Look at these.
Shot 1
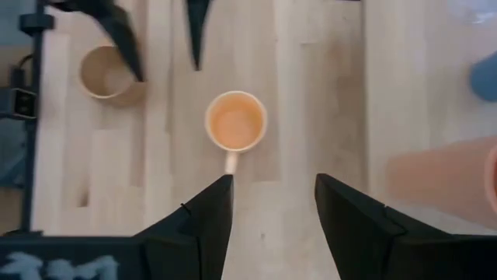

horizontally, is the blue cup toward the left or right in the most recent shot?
right
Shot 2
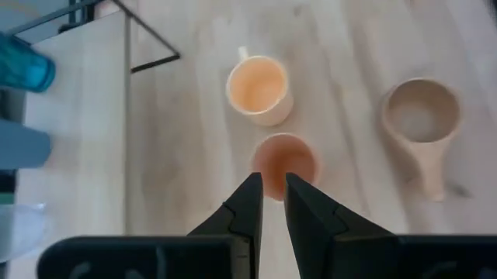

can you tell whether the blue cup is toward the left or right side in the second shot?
left
